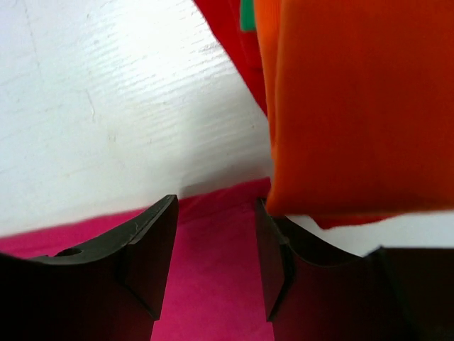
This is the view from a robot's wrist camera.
Is the magenta cloth near (213, 284) inside 200 mm of the manipulator's finger tips? yes
